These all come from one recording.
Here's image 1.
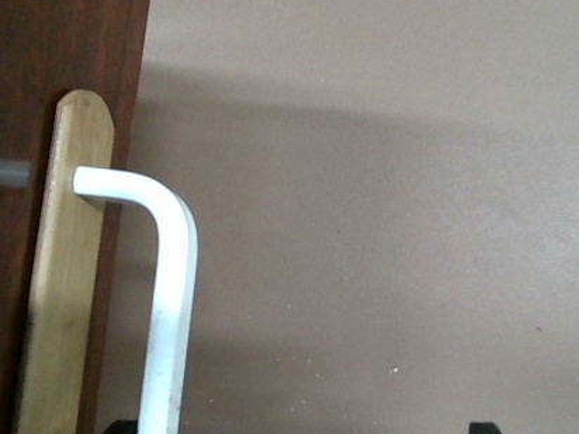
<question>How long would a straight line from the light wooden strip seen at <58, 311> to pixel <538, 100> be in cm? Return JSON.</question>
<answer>{"answer_cm": 24.7}</answer>
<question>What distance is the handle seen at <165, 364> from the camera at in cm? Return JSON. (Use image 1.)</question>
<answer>{"answer_cm": 13.7}</answer>
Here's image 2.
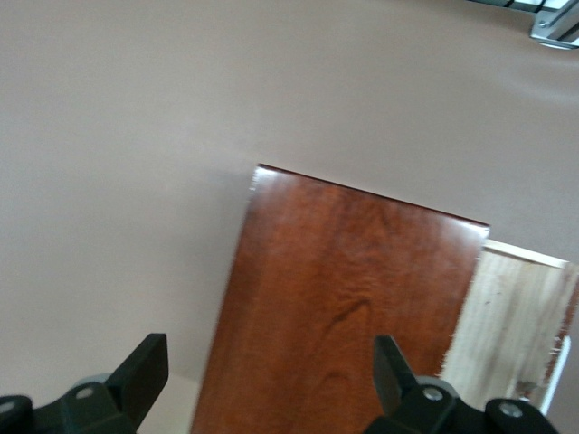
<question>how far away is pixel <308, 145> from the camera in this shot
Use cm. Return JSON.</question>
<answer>{"answer_cm": 60.1}</answer>
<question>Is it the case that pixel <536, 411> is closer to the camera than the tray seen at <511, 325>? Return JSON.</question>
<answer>{"answer": true}</answer>
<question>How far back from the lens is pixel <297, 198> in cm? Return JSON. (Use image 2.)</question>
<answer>{"answer_cm": 39.4}</answer>
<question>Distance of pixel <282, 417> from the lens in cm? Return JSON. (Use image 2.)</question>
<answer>{"answer_cm": 40.3}</answer>
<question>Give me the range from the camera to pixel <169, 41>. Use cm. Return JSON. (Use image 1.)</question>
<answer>{"answer_cm": 31.2}</answer>
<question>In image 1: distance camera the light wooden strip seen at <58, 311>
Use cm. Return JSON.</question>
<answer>{"answer_cm": 15.0}</answer>
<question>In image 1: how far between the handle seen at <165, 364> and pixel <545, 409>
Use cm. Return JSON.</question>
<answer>{"answer_cm": 20.8}</answer>
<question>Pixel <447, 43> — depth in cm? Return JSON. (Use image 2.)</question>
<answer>{"answer_cm": 56.2}</answer>
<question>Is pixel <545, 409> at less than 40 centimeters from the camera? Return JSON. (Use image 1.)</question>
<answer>{"answer": true}</answer>
